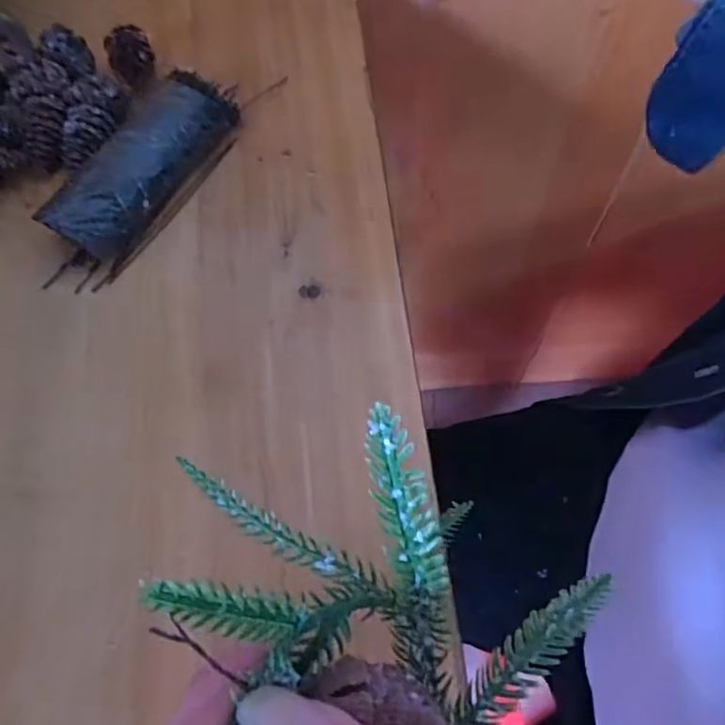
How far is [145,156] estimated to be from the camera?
28.0cm

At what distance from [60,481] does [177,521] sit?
0.053 metres

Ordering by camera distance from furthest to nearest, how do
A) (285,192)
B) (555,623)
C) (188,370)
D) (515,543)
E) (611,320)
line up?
(611,320), (515,543), (285,192), (188,370), (555,623)

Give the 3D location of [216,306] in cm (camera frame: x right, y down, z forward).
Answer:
(-6.6, -2.5, 27.0)

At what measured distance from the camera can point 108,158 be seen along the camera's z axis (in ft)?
0.912

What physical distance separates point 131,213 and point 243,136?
0.241ft

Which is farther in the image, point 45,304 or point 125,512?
point 45,304

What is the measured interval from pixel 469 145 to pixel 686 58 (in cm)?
26.2

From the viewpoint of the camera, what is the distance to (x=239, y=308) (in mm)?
268

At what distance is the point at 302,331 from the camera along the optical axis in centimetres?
26.2

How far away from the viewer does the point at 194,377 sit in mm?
256

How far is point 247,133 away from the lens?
1.009 ft

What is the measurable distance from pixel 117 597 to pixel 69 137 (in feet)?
0.696

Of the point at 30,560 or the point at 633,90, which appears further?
the point at 633,90

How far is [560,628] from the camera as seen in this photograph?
16.2 cm

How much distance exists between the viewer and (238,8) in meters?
0.347

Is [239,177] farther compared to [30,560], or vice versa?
[239,177]

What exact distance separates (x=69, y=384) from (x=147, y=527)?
0.073 m

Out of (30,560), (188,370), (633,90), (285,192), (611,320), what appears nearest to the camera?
(30,560)

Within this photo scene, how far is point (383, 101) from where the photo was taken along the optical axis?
1.635ft

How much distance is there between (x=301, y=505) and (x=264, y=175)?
6.54 inches

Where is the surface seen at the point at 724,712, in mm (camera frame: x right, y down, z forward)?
(139, 135, 231)

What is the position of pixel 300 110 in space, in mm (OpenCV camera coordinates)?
(-33, -134, 318)
